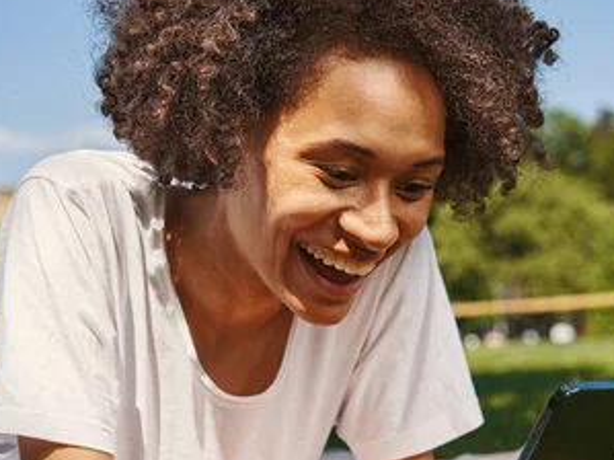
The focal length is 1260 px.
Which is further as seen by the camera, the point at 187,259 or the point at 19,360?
the point at 187,259

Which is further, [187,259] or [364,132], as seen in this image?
[187,259]

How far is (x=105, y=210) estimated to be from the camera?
2.92 metres

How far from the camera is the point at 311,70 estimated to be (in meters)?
2.67

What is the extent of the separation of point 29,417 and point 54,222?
19.4 inches

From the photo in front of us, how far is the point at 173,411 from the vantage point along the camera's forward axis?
2.98 m

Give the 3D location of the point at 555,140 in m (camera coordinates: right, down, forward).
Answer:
(13.20, -4.74, 68.10)

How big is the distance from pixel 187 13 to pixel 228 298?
68 centimetres

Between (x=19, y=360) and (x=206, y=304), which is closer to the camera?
(x=19, y=360)

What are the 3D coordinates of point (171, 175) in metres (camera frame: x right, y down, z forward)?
(-0.32, -0.13, 2.94)

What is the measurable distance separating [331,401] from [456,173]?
654 mm

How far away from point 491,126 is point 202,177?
0.67 metres

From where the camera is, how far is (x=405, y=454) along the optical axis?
3.08 m

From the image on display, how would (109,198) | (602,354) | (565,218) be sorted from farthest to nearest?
(565,218), (602,354), (109,198)

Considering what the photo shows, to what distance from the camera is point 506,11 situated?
2.94 m

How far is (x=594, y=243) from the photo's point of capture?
47.7m

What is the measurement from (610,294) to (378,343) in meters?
40.5

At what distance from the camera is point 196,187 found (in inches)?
118

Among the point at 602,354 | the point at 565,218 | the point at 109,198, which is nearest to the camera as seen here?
the point at 109,198

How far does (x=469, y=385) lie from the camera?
3191mm

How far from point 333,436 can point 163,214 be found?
4791 mm

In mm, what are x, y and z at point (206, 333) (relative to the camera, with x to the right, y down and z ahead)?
(-244, 252, 3046)

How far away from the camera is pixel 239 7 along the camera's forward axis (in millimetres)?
2724
